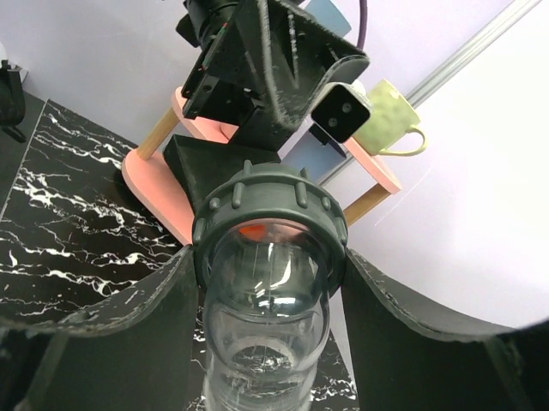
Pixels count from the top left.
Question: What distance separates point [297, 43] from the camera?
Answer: ~19.6 cm

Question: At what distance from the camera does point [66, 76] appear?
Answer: ~64.9 cm

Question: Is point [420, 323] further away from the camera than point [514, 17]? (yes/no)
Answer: no

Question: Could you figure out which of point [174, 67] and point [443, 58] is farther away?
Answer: point [443, 58]

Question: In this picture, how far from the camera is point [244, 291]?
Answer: ~11.6 cm

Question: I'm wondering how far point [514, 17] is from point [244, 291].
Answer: ~100.2 cm

